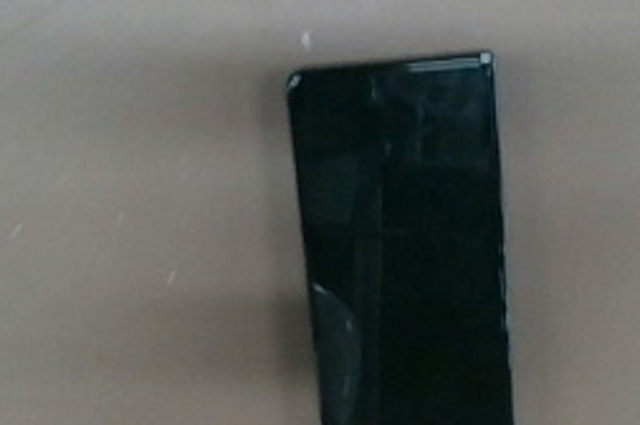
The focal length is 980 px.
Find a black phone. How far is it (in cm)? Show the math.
Location: (395, 140)
Edge pixels: (307, 276), (501, 260)
Span in the image = sqrt((501 - 307)^2 + (276 - 260)^2) = 195 px
Actual span: about 6.8 cm
Distance from the camera = focal length * actual span / span in the image = 980 * 6.8 / 195 = 34.2 cm
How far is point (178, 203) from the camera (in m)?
0.34
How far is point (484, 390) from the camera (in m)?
0.35
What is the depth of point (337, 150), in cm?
33.0
